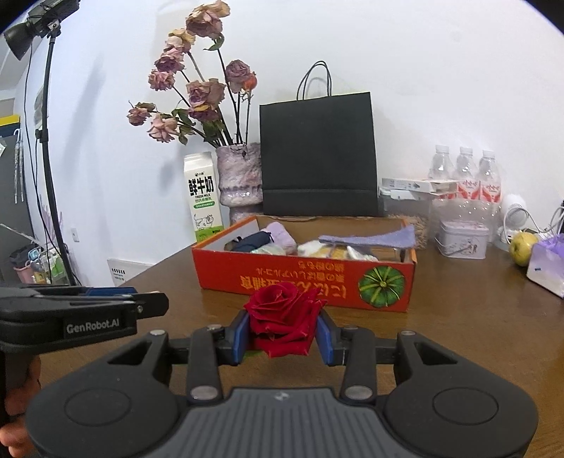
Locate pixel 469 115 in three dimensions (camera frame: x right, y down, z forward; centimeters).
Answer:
(43.8, -32.6, 43.5)

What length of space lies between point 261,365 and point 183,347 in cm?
17.8

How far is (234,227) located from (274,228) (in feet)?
0.272

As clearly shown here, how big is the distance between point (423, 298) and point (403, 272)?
0.084m

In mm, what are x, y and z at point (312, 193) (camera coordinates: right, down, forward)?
(63, -128, 541)

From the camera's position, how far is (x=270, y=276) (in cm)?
36.0

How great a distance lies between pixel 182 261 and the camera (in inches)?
22.11

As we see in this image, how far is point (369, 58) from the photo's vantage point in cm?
47.5

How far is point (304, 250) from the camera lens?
1.440ft

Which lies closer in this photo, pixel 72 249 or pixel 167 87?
pixel 167 87

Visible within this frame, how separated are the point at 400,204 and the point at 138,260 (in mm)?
1043

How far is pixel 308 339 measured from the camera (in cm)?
12.9

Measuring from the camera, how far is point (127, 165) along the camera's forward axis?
0.872m

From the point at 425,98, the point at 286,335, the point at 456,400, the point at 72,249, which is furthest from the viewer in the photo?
the point at 72,249

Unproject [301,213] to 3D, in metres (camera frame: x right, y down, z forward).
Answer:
(0.040, -0.089, 0.565)

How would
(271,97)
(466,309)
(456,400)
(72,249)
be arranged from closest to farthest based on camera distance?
(456,400)
(466,309)
(271,97)
(72,249)

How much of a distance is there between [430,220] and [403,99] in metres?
0.292

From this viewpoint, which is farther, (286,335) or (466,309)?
(466,309)

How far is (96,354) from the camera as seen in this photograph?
0.261 m

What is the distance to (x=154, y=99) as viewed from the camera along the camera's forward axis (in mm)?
724

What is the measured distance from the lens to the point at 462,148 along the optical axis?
17.90 inches

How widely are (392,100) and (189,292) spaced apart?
23.57 inches

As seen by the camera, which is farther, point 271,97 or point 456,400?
point 271,97
